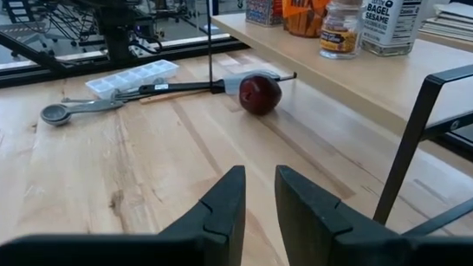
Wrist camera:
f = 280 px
Input: With columns numbered from the left edge, is the column shift that would bring the white ice tray at (x=139, y=76) to the centre positive or negative?
Output: positive
Input: Splitting the photo down the middle, which half would be safe to throw away if the white ice tray at (x=139, y=76) is needed, left or right?
Output: right
